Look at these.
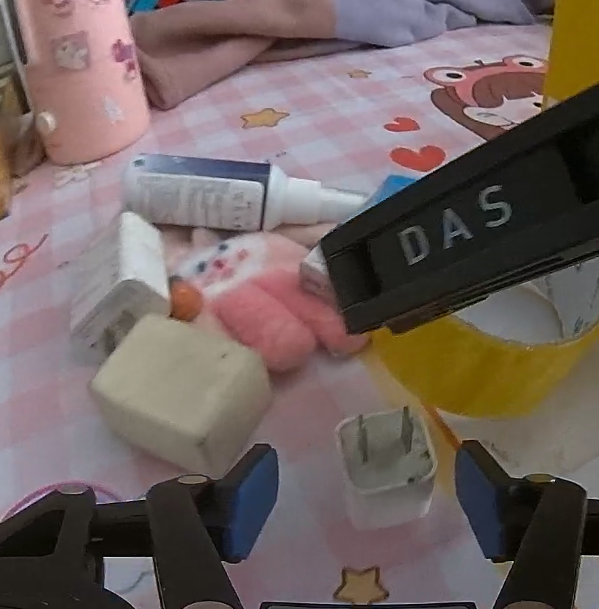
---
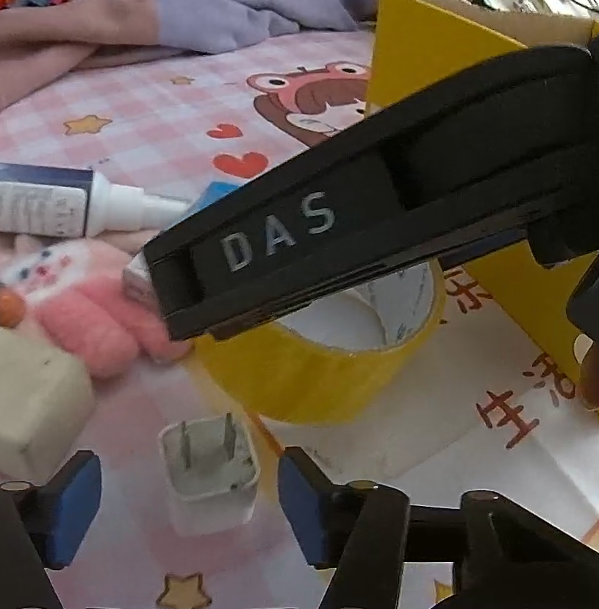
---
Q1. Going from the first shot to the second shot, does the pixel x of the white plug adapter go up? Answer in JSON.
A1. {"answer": "no"}

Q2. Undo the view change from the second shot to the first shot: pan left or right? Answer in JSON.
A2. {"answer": "right"}

